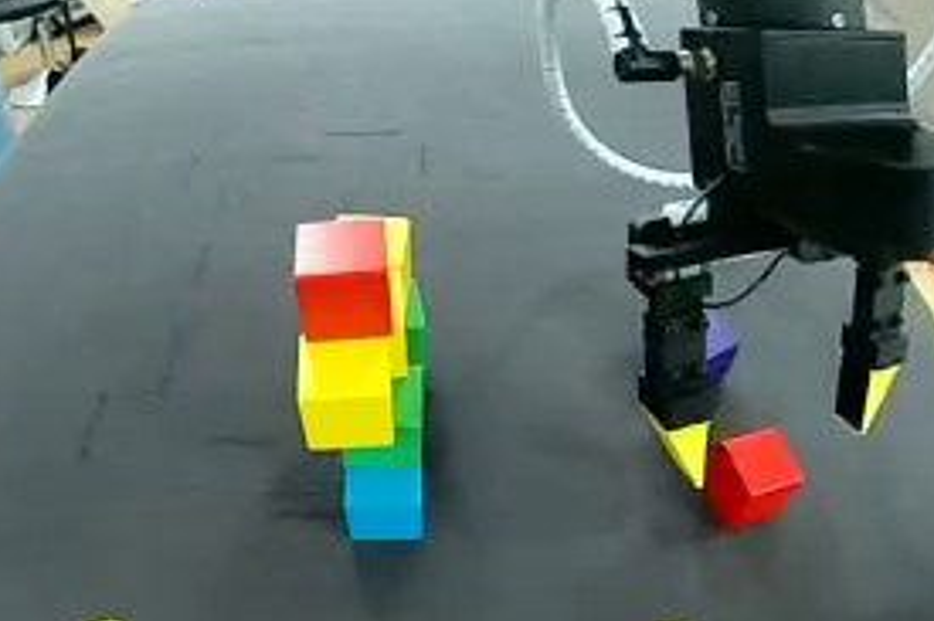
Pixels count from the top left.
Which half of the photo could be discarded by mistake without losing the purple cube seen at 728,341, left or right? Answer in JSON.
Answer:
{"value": "left"}
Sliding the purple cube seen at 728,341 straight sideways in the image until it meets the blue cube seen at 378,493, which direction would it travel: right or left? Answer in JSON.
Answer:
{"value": "left"}
